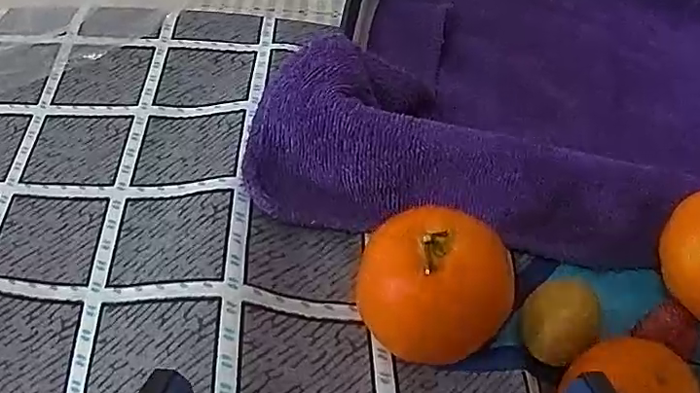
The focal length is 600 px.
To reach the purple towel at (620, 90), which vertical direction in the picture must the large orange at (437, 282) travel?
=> up
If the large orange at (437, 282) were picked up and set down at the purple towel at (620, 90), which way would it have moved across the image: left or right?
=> right
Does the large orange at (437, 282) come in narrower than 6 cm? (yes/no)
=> yes
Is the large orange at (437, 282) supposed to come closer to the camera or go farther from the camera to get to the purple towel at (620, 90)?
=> farther
